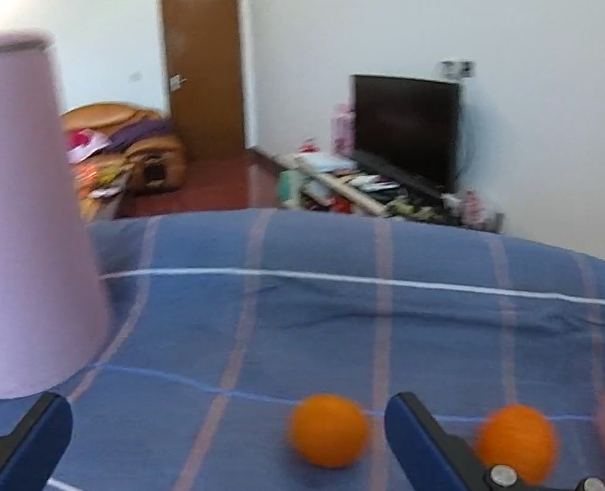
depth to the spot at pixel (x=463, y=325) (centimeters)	23.5
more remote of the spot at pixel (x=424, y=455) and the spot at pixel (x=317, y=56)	spot at pixel (x=317, y=56)
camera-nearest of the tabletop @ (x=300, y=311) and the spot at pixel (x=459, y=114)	tabletop @ (x=300, y=311)
